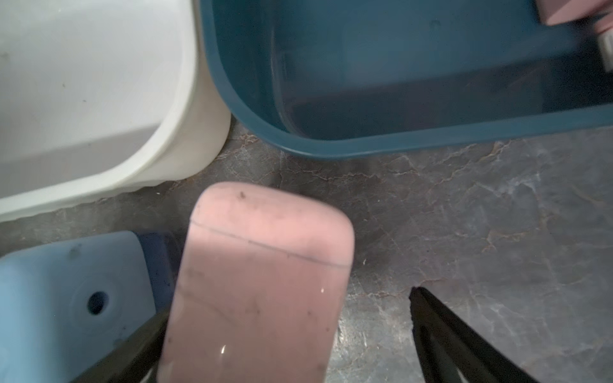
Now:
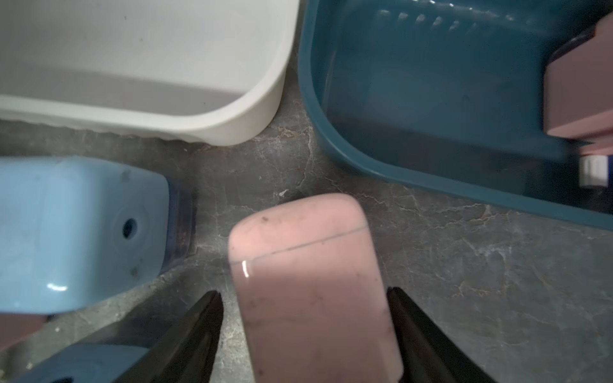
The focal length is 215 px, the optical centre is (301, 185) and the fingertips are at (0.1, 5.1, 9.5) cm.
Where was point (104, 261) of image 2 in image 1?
[72, 349]
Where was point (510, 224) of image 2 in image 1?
[530, 147]
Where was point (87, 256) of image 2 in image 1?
[47, 352]
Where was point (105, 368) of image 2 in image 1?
out of view
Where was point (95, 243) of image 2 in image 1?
[53, 335]
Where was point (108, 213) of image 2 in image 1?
[60, 299]
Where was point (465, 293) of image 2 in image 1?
[496, 243]
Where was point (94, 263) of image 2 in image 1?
[58, 356]
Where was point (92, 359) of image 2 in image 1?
out of view
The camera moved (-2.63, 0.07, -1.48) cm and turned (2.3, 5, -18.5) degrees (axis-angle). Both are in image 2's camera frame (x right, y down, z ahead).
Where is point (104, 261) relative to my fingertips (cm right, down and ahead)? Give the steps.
Match in image 1: (72, 349)
Lens distortion: small
With the camera's turn undone = (72, 349) rotated by (-2.3, -5, 18.5) degrees = (-30, 286)
Parallax in x = -30 - 104 = -134 px
Pixels from centre = -30 - 301 = -331 px
Depth = (focal length * move right - pixels from centre * move ahead) / parallax = (215 * (-2.63) - (-331) * (-1.48)) / (-134) = (-565.45 - 489.88) / (-134) = -1055.33 / (-134) = 7.9 cm
Right of the camera ≈ -7.3 cm
Down from the camera ≈ 2.6 cm
Offset = (right, down, depth) - fingertips = (-7.3, 2.6, 7.9) - (0.1, 5.1, 9.5) = (-7.4, -2.5, -1.6) cm
Would the fingertips close on that exact spot? no
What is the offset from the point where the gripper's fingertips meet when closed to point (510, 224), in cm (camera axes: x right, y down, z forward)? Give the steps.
Match in image 1: (530, 147)
Lens distortion: small
With the camera's turn undone = (530, 147) rotated by (-2.3, -5, 18.5) degrees = (492, 224)
Parallax in x = 492 - 510 = -18 px
Pixels from centre = 492 - 301 = 191 px
Depth = (focal length * move right - pixels from centre * move ahead) / parallax = (215 * (-2.63) - 191 * (-1.48)) / (-18) = (-565.45 - (-282.68)) / (-18) = -282.77 / (-18) = 15.7 cm
Right of the camera ≈ 15.3 cm
Down from the camera ≈ 2.7 cm
Offset = (right, down, depth) - fingertips = (15.3, 2.7, 15.7) - (0.1, 5.1, 9.5) = (15.2, -2.4, 6.2) cm
Would the fingertips close on that exact spot? no
